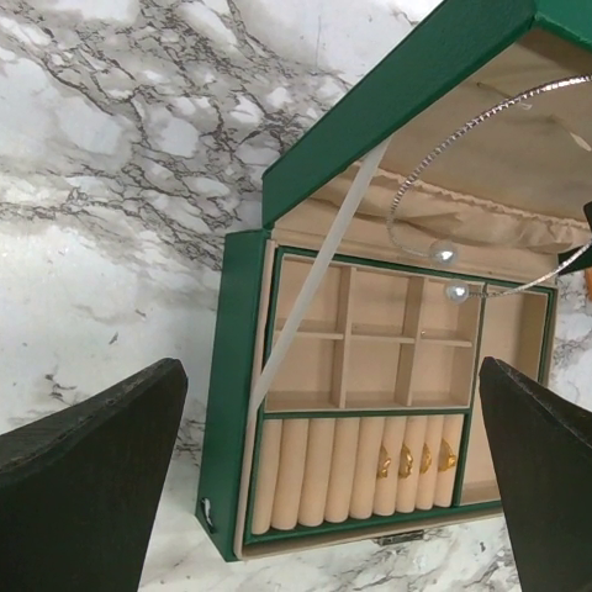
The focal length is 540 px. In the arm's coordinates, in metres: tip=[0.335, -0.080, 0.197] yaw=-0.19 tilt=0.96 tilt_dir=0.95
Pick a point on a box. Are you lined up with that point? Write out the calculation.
Box: at (236, 371)
Going straight down, the gripper lands at: (173, 326)
Gap right in the picture ≈ 0.022 m
Gap up in the picture ≈ -0.022 m
Picture right, in the arm's axes = (cos(yaw), sin(yaw)) = (cos(-0.19), sin(-0.19)) = (0.982, -0.189)
Picture up, in the arm's axes = (-sin(yaw), cos(yaw)) = (0.189, 0.982)
Move = gap right * picture right + gap up * picture up = 0.022 * (0.982, -0.189) + (-0.022) * (0.189, 0.982) = (0.017, -0.026) m
New position = tip + move = (0.335, -0.080) + (0.017, -0.026) = (0.352, -0.106) m
Distance to move = sqrt(0.017^2 + (-0.026)^2) = 0.031 m
Lined up (within 0.02 m)? 0.031 >= 0.02, so no
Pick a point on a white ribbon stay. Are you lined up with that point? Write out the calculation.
White ribbon stay: at (322, 258)
Going straight down, the gripper lands at: (173, 326)
Gap right in the picture ≈ 0.031 m
Gap up in the picture ≈ 0.034 m
Picture right, in the arm's axes = (cos(yaw), sin(yaw)) = (cos(-0.19), sin(-0.19)) = (0.982, -0.189)
Picture up, in the arm's axes = (-sin(yaw), cos(yaw)) = (0.189, 0.982)
Move = gap right * picture right + gap up * picture up = 0.031 * (0.982, -0.189) + 0.034 * (0.189, 0.982) = (0.037, 0.028) m
New position = tip + move = (0.335, -0.080) + (0.037, 0.028) = (0.372, -0.052) m
Distance to move = sqrt(0.037^2 + 0.028^2) = 0.046 m
Lined up (within 0.02 m)? 0.046 >= 0.02, so no
